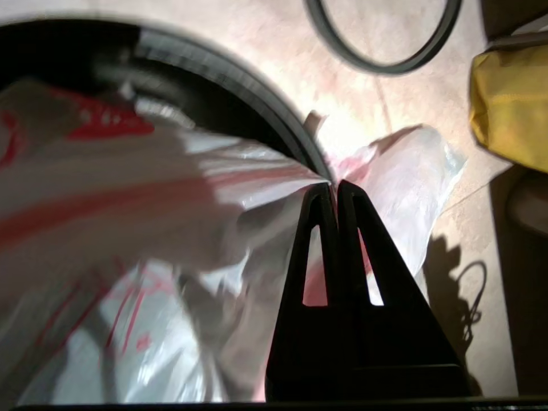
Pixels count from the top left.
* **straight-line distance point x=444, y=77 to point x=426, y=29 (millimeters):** 78
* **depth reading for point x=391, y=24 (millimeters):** 538
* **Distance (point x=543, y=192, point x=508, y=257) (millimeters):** 159
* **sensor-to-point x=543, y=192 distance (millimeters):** 585
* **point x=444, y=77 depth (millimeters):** 572
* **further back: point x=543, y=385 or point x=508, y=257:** point x=543, y=385
